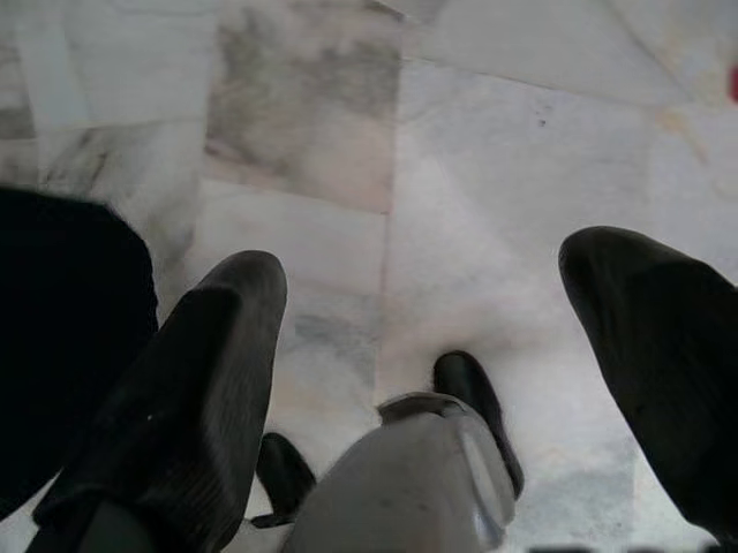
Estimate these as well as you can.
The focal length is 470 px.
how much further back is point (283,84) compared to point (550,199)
94 mm
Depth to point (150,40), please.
772 mm
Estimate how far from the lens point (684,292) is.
67 mm
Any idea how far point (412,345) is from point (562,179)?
278 mm
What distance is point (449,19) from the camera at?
614 mm
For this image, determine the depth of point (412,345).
608 mm
